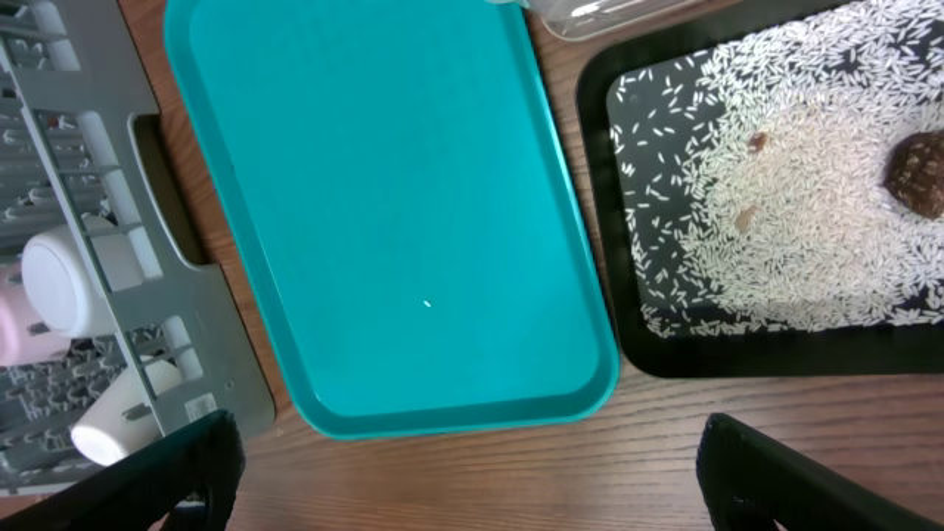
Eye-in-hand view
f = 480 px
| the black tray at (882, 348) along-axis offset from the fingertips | 142 millimeters |
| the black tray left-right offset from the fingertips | Right 222 millimeters |
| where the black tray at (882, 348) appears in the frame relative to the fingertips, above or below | Above |
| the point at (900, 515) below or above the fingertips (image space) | Below |
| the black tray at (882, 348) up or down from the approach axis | Down |
